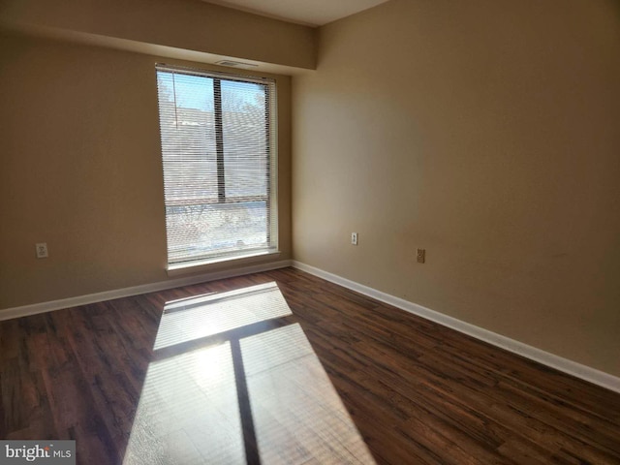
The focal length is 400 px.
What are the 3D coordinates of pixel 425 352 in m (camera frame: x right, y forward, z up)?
(0.76, 2.60, -0.78)

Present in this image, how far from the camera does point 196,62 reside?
3.67 metres

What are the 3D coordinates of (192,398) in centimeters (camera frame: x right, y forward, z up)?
(-62, 210, -88)

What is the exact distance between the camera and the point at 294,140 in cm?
439

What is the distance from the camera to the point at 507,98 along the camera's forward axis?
249 centimetres

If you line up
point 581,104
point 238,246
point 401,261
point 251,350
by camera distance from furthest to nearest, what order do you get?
1. point 238,246
2. point 401,261
3. point 251,350
4. point 581,104

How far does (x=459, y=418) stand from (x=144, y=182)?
3066 mm

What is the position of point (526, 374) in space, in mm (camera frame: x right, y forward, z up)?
(1276, 2344, -836)

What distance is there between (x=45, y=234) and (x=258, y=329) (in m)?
1.88

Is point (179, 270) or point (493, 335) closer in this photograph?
point (493, 335)

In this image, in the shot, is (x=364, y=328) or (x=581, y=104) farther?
(x=364, y=328)

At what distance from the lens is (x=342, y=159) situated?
3793 millimetres

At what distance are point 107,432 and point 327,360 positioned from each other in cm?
124

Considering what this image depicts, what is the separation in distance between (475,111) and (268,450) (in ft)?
7.79

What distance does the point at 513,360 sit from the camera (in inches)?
98.3

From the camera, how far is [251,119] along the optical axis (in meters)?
4.17

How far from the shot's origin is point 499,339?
2.69 meters

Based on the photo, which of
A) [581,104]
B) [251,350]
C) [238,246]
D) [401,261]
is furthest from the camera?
[238,246]

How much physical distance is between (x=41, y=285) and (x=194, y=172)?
62.4 inches

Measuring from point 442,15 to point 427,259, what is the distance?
69.3 inches

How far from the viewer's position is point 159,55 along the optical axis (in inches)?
136

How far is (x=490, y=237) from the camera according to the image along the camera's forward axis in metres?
2.67

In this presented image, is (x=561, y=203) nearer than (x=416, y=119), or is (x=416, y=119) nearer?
(x=561, y=203)
